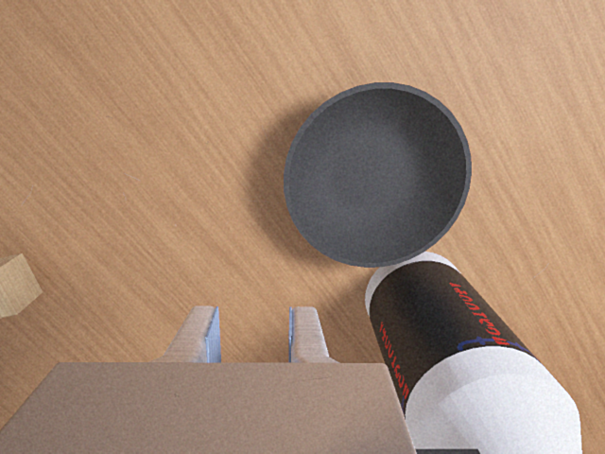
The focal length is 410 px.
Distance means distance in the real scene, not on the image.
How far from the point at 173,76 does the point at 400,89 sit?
0.125 metres

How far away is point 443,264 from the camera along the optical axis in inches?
10.04

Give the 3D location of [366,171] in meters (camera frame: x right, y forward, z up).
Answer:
(0.039, 0.247, 0.033)

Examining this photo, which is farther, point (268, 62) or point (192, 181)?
point (192, 181)

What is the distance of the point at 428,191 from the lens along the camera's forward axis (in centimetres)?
24.4

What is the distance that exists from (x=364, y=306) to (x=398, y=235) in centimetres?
6.3

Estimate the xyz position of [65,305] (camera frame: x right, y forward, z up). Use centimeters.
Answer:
(-16.0, 27.5, -5.3)

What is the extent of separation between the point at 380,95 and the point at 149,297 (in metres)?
0.195

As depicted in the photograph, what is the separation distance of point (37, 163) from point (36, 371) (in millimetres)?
154

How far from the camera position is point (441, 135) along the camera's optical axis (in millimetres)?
225

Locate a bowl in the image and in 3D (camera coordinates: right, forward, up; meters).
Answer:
(377,174), at (0.046, 0.247, 0.032)

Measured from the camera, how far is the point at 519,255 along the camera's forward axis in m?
0.274

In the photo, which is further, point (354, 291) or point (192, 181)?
point (354, 291)

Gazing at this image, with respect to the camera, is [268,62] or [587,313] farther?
[587,313]

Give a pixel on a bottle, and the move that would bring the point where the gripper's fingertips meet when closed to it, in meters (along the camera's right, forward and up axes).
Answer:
(464, 366), offset (0.080, 0.050, -0.025)

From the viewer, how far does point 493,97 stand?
23.8cm

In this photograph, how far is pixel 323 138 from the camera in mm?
233

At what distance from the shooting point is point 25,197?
0.817 ft

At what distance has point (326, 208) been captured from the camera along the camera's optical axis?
249mm
